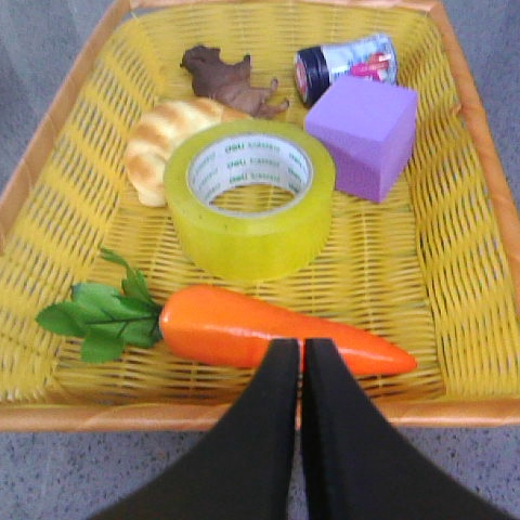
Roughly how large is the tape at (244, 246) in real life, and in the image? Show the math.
Physical size ≈ 9.9 cm
Edges: (167, 200), (330, 200)
Size in pixels = 330 - 167 = 163 px
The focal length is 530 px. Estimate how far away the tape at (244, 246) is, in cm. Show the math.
Distance from the camera = focal length · physical size / size in pixels = 530 · 9.9 / 163 = 32.2 cm
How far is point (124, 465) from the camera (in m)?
0.277
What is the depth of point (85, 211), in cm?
34.6
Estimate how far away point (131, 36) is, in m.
0.442
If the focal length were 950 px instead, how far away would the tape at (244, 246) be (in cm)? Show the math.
Distance from the camera = focal length · physical size / size in pixels = 950 · 9.9 / 163 = 57.7 cm
